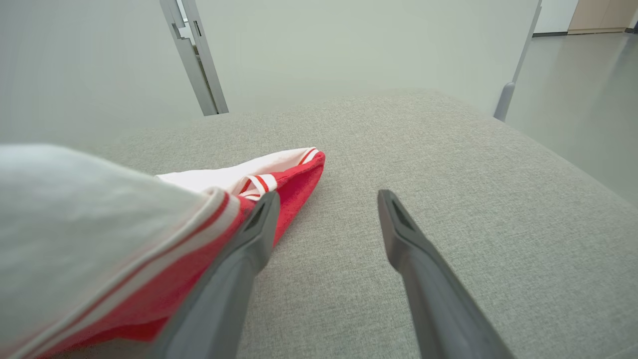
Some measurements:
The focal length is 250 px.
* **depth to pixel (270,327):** 6 inches
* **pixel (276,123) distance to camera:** 15 inches
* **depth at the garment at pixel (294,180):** 9 inches
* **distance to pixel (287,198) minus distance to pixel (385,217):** 5 inches
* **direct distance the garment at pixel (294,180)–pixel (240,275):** 6 inches
